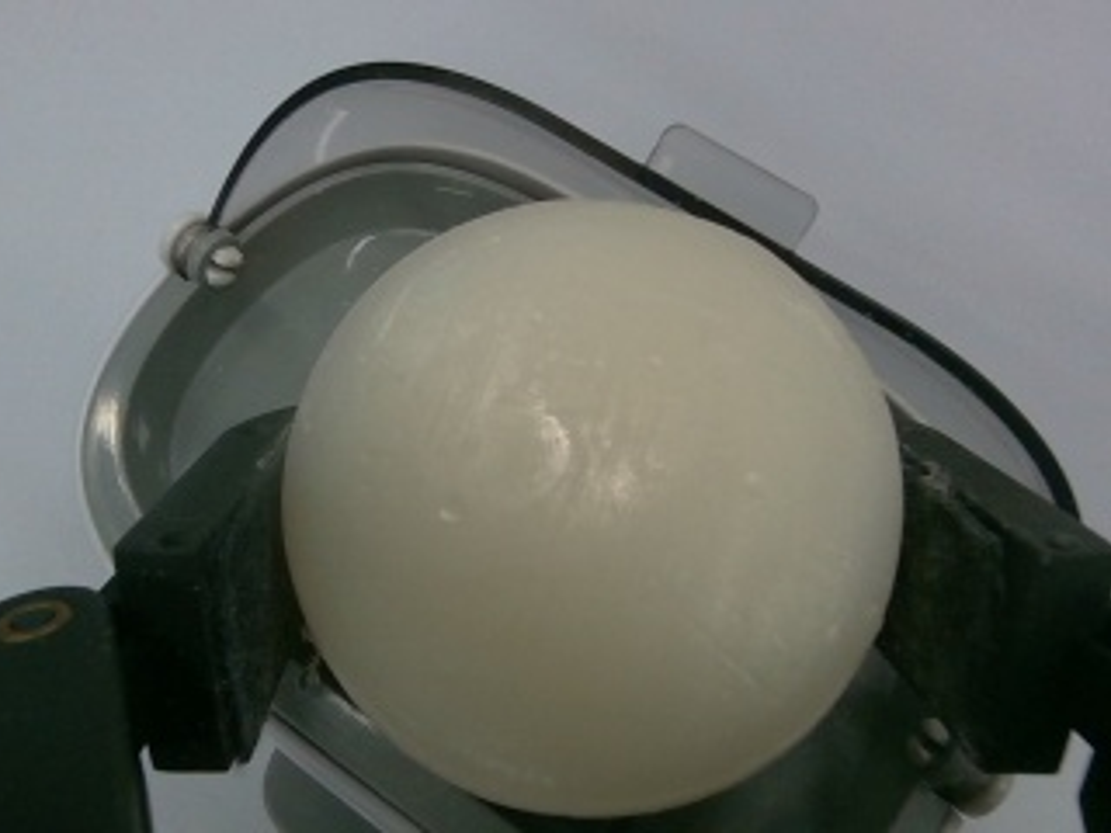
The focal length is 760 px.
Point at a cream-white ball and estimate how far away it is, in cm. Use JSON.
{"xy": [591, 480], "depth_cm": 6.9}
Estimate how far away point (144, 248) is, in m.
0.164
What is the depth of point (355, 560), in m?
0.075
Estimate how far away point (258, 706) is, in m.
0.075
